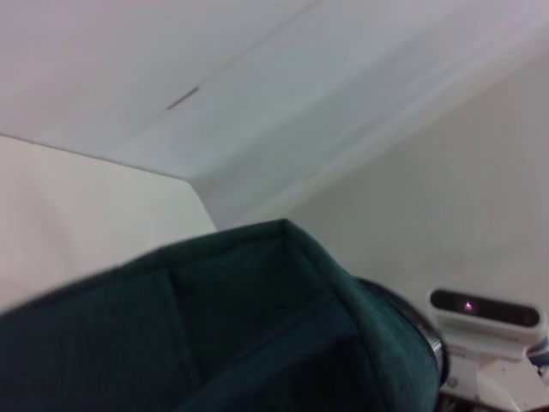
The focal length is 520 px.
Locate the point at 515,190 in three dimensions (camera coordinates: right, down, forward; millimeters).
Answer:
(614, -46, 1317)

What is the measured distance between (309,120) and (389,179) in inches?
22.97

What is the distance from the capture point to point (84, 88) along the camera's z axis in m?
0.46

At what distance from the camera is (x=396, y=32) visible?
2.199 ft

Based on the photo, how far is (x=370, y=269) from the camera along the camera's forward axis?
1395 millimetres

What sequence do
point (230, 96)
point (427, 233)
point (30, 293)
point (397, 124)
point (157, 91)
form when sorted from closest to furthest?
point (30, 293) → point (157, 91) → point (230, 96) → point (397, 124) → point (427, 233)

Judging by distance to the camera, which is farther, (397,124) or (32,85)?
(397,124)

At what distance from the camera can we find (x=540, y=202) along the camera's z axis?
4.298 ft

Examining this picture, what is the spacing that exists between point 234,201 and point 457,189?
609 mm

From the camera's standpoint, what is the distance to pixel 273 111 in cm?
72.9

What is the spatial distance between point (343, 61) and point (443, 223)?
79.6 cm

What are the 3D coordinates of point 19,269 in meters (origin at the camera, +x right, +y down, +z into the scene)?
(-0.187, 0.046, 0.396)

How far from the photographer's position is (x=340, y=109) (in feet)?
2.82

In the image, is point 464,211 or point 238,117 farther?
point 464,211

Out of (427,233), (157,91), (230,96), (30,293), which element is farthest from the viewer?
(427,233)

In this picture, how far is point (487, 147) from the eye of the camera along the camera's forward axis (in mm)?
1317

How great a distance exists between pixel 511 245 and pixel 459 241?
12.6 cm

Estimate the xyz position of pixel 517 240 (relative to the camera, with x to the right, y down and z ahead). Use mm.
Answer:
(626, 82, 1329)

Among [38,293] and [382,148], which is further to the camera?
[382,148]

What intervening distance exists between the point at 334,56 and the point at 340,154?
0.51 meters

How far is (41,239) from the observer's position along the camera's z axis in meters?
0.44

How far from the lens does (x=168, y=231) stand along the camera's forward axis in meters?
0.68

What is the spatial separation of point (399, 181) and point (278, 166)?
0.48 m
